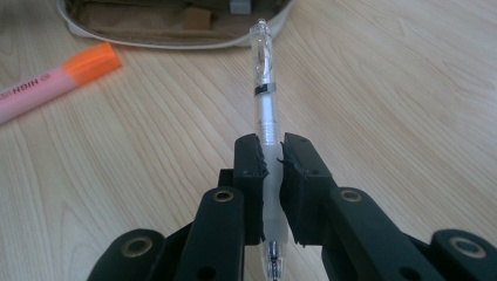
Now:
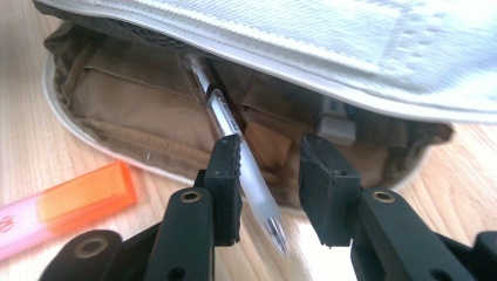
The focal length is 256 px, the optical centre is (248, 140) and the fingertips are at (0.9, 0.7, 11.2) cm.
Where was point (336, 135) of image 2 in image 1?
[239, 4]
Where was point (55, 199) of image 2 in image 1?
[74, 64]
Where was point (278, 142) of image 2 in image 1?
[204, 15]
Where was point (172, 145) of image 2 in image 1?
[144, 31]
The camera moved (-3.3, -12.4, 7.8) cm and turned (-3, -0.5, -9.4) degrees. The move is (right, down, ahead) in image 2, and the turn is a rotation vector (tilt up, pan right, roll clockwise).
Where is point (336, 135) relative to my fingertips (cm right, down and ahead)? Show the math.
In image 1: (239, 4)
Lens distortion: small
Without the rotation = (239, 4) rotated by (3, 0.5, 9.4) degrees = (265, -13)
Disparity in y = -13 - 135 = -148 px
Pixels from centre = -13 - 140 = -153 px
Depth = (focal length * move down - pixels from centre * move ahead) / disparity = (256 * (-12.4) - (-153) * 7.8) / (-148) = (-3174.4 - (-1193.4)) / (-148) = -1981 / (-148) = 13.4 cm
Right of the camera = (x - centre x) * depth / focal length = (336 - 248) * 13.4 / 256 = 4.6 cm
Down from the camera = (y - centre y) * depth / focal length = (135 - 140) * 13.4 / 256 = -0.3 cm
Offset = (right, down, depth) - fingertips = (4.6, -0.3, 13.4) - (0.9, 0.7, 11.2) = (3.7, -1.0, 2.2) cm
Between the fingers? no
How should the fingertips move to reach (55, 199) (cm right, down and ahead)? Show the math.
In image 1: (74, 64)
Lens distortion: small
Without the rotation = (74, 64) rotated by (3, 0.5, 9.4) degrees = (90, 22)
Disparity in y = 22 - 199 = -177 px
Pixels from centre = 22 - 140 = -118 px
Depth = (focal length * move down - pixels from centre * move ahead) / disparity = (256 * (-12.4) - (-118) * 7.8) / (-177) = (-3174.4 - (-920.4)) / (-177) = -2254 / (-177) = 12.7 cm
Right of the camera = (x - centre x) * depth / focal length = (55 - 248) * 12.7 / 256 = -9.6 cm
Down from the camera = (y - centre y) * depth / focal length = (199 - 140) * 12.7 / 256 = 2.9 cm
Offset = (right, down, depth) - fingertips = (-9.6, 2.9, 12.7) - (0.9, 0.7, 11.2) = (-10.5, 2.2, 1.5) cm
Between the fingers? no
